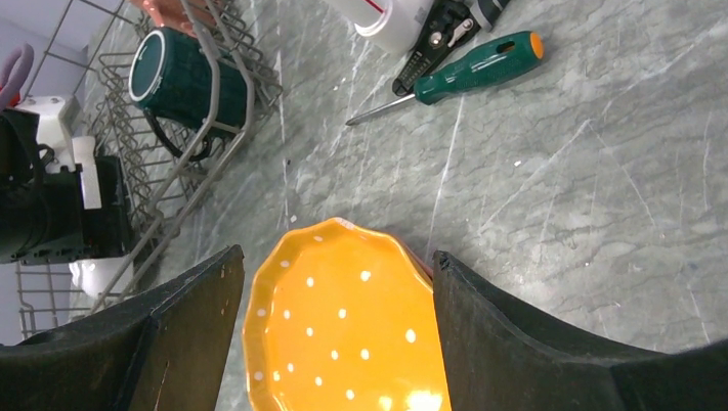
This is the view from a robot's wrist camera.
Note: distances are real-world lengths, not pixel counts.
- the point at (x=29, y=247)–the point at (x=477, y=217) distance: 35.0 cm
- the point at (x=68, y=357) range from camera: 6.0 cm
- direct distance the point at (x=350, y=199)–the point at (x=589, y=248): 17.9 cm
